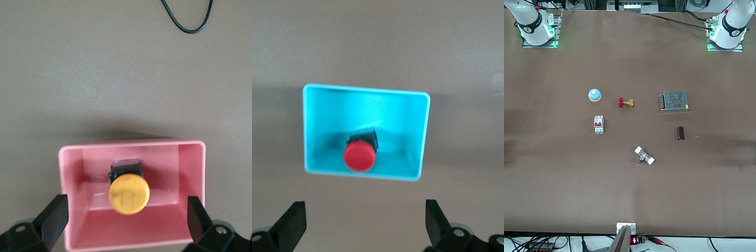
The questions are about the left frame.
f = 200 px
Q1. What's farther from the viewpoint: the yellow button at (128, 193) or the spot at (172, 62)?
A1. spot at (172, 62)

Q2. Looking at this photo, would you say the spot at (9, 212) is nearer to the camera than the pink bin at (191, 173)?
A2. no

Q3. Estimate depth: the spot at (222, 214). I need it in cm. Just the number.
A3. 28.0

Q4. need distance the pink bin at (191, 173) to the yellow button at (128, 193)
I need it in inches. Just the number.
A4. 3.4

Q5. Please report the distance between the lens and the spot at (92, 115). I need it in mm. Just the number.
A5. 264

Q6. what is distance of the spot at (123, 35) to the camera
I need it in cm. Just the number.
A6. 25.7

